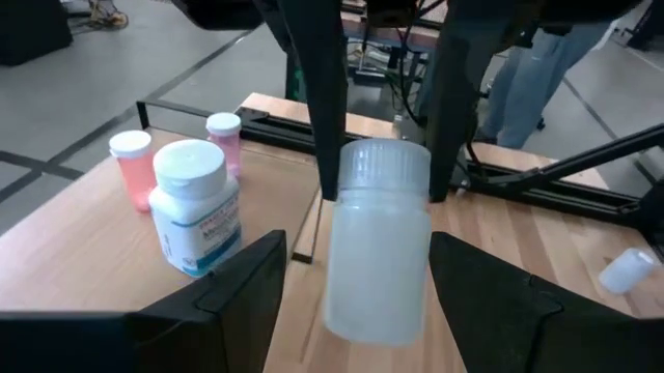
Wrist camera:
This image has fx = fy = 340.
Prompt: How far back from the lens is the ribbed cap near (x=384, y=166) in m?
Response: 0.11 m

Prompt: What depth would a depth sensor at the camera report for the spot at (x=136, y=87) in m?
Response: 2.44 m

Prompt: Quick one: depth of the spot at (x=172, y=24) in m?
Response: 3.54 m

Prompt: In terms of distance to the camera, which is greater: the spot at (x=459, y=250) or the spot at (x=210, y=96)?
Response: the spot at (x=210, y=96)

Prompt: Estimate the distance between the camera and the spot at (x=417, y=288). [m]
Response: 0.11 m

